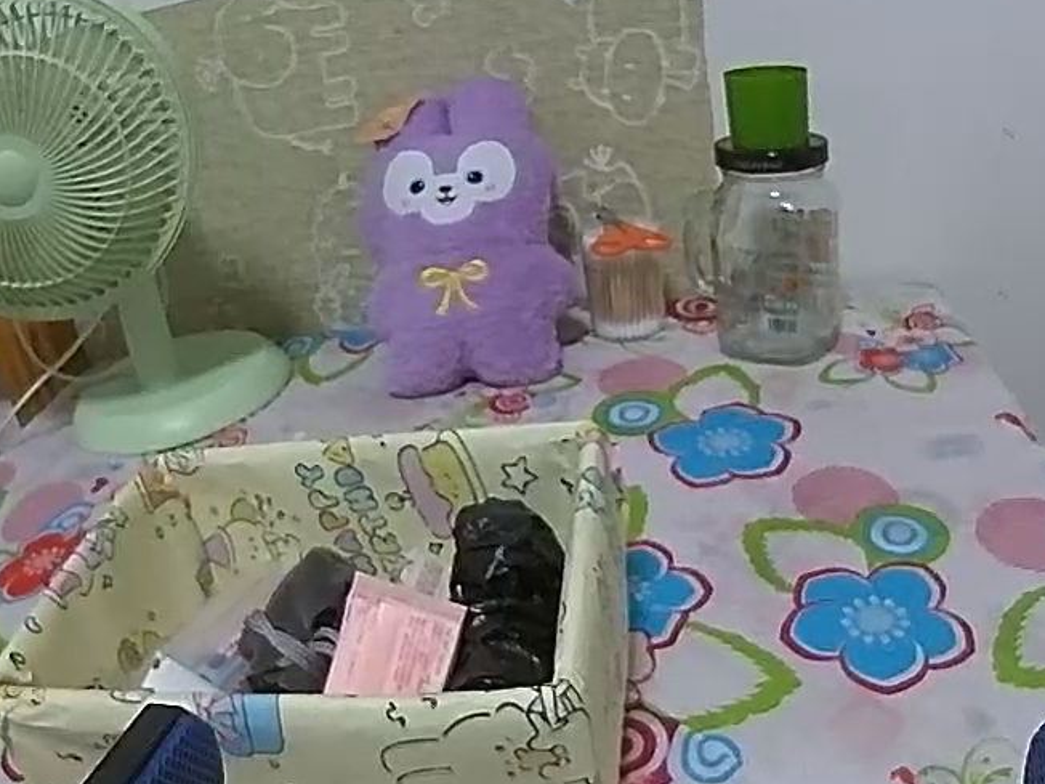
State which way the green desk fan must move sideways for it to be horizontally centred in the photo.
[A] left
[B] right
Answer: [B]
Assuming the green desk fan stays put, should the purple plush bunny be carried down or up in the picture to reach it?
[A] down
[B] up
Answer: [B]
Does the purple plush bunny measure under 58 millimetres across?
[A] Yes
[B] No
Answer: [B]
The green desk fan stays put; if you carried the purple plush bunny there, would you move it right or left across the image?
[A] left
[B] right
Answer: [A]
